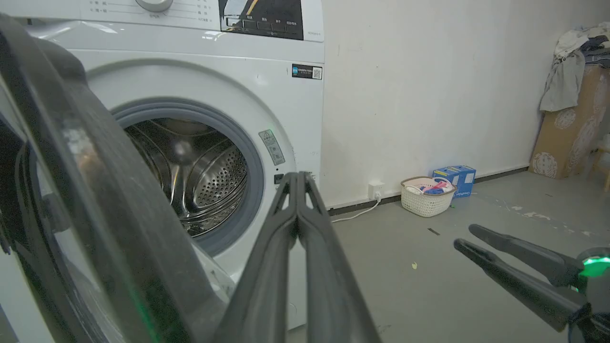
Prompt: Give a pixel on the black QR sticker, and its distance along the optical axis in millimeters.
Response: (307, 71), 449 millimeters

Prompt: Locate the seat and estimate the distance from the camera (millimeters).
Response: I can't tell, because I don't see any seat.

